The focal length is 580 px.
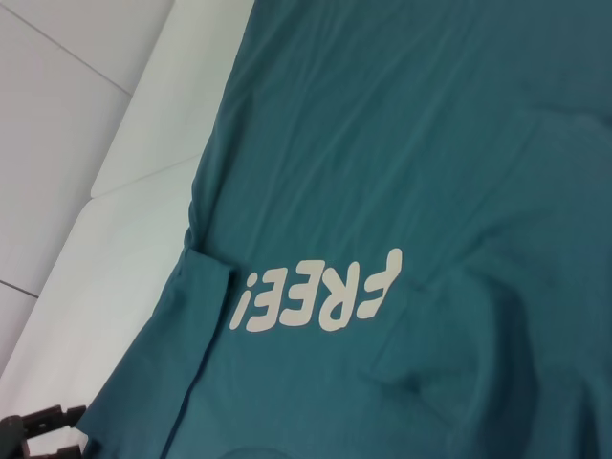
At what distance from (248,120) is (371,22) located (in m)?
0.175

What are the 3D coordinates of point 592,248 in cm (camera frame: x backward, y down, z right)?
(-28.6, 0.8, 13.7)

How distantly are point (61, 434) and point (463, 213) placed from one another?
49.8 centimetres

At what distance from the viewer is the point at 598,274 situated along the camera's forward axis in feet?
0.908

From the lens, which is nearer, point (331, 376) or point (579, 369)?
point (579, 369)

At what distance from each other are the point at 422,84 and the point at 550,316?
229 millimetres

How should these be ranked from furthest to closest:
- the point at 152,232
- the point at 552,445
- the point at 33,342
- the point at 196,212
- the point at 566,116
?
the point at 33,342 → the point at 152,232 → the point at 196,212 → the point at 566,116 → the point at 552,445

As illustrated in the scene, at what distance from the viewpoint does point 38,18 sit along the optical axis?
969mm

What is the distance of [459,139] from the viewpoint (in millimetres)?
391

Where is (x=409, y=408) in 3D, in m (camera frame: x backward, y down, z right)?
(-0.315, 0.096, 0.053)

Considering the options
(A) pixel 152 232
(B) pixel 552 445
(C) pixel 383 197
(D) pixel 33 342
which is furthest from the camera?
(D) pixel 33 342

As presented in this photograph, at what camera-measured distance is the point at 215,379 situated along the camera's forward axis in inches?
18.02

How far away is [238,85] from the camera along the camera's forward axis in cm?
70.3

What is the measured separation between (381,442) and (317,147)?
10.86 inches

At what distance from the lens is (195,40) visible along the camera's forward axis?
3.055 ft

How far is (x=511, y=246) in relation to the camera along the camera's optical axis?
321 mm

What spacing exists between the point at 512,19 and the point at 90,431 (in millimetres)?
499

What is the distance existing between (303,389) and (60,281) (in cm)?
59.5

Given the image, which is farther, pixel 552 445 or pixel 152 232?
pixel 152 232

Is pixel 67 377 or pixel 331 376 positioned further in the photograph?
pixel 67 377

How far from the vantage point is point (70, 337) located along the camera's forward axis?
724 millimetres

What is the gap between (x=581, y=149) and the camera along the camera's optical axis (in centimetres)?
31.9

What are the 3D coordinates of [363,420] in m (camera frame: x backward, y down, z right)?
(-0.334, 0.109, 0.030)
